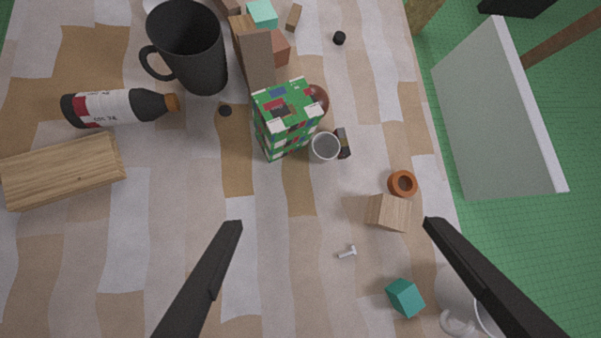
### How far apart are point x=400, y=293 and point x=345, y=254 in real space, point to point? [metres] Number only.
0.099

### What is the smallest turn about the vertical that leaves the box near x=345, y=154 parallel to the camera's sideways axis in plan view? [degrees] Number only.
79

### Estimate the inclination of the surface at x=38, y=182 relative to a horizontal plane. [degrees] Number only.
0

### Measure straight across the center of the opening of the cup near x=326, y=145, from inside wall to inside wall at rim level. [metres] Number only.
0.047

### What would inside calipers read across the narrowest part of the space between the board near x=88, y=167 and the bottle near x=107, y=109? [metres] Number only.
0.008

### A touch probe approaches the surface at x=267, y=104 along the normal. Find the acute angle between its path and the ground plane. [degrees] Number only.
90

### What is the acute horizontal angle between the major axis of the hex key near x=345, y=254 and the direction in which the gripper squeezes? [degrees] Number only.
15

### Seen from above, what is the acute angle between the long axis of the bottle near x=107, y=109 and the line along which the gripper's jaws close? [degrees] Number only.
12

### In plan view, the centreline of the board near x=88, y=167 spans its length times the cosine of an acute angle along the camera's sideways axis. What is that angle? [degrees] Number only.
24

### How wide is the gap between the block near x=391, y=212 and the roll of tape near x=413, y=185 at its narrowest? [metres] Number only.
0.015

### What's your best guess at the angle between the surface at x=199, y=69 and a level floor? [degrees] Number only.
88

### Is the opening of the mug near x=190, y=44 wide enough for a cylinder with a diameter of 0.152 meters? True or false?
False.

